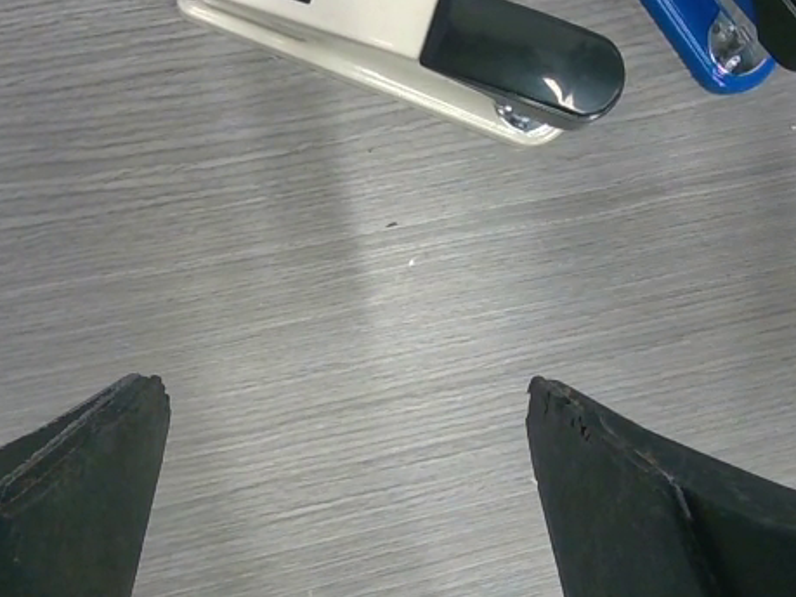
<question>What's the camera's distance to the blue stapler located at (795, 2)? No need to be exact.</question>
<answer>About 21 centimetres.</answer>
<question>What is the Euclidean distance from the gripper fingertips to the cream stapler located at (498, 66)? No need to be exact.</question>
<answer>About 12 centimetres.</answer>
<question>How far is the blue stapler located at (795, 2) laterally from where the fingertips are? No need to be exact.</question>
<answer>Right by 14 centimetres.</answer>
